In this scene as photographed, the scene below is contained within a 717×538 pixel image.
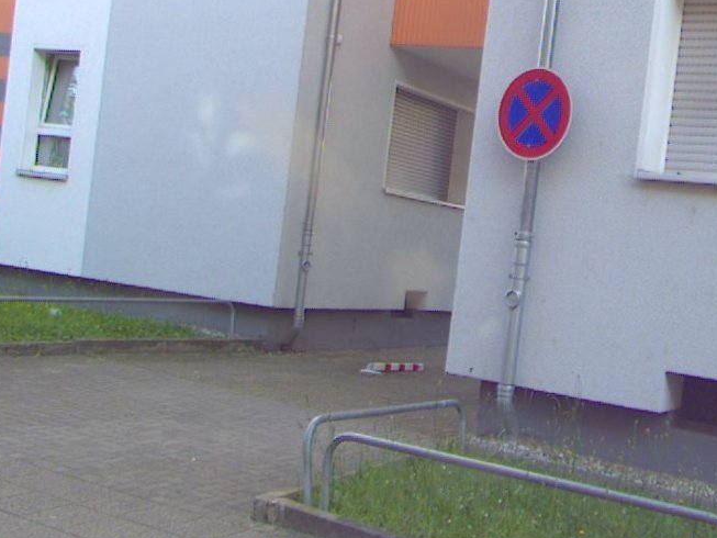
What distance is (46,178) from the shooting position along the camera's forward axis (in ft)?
46.7

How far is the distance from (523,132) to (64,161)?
8.77 m

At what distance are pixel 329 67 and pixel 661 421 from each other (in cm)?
676

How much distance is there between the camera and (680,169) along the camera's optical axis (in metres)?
6.86

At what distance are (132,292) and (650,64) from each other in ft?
27.5

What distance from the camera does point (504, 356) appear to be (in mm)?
7338

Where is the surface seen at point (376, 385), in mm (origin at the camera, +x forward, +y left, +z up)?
(10788, -195, -1107)

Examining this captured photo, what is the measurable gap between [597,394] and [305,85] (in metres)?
6.36

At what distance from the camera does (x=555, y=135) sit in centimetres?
692

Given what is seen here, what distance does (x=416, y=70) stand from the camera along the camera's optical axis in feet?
45.7

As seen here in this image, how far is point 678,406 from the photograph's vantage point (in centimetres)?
670

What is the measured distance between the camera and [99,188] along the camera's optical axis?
13.7 meters

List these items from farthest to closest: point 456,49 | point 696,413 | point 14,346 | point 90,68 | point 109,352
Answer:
point 90,68 > point 456,49 > point 109,352 > point 14,346 > point 696,413

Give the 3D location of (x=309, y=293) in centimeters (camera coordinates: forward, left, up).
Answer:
(1262, 52, -28)

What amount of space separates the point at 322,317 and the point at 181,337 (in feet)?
6.67

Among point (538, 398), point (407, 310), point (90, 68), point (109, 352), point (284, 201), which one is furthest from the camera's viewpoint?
point (407, 310)

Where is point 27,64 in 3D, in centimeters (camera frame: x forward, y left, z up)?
(1454, 405, 246)

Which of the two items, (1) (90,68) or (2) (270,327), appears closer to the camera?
(2) (270,327)

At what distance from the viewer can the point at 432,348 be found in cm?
1525

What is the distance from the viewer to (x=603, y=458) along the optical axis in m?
6.97

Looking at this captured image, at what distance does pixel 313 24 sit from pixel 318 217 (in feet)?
6.79

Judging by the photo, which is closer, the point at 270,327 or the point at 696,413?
the point at 696,413

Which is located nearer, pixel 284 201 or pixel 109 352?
pixel 109 352
